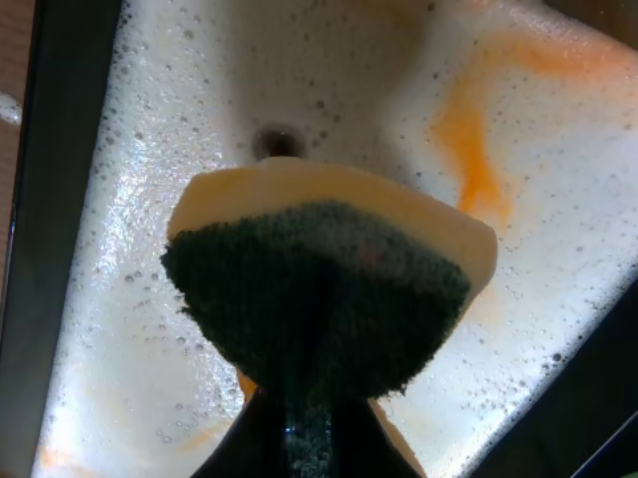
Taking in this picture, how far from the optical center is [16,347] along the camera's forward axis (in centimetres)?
12.9

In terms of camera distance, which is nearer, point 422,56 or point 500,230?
point 422,56

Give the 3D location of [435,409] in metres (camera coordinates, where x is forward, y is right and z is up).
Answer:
(0.177, 0.047, -0.070)

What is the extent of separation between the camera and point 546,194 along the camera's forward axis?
0.449 ft

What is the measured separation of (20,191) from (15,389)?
0.076 meters

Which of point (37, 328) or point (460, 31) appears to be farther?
point (37, 328)

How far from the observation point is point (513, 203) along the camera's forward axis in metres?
0.138

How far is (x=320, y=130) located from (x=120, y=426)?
0.478 ft

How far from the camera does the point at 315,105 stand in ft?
0.402

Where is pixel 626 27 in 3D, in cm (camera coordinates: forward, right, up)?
(11.4, 8.0, 5.5)

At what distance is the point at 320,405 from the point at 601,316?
0.433ft

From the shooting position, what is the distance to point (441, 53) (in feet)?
0.385

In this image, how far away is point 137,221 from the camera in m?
0.135

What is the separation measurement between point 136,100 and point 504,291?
134mm

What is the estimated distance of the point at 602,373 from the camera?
0.534 feet

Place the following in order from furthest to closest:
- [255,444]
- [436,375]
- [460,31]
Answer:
1. [436,375]
2. [460,31]
3. [255,444]

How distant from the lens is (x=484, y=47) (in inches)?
4.61
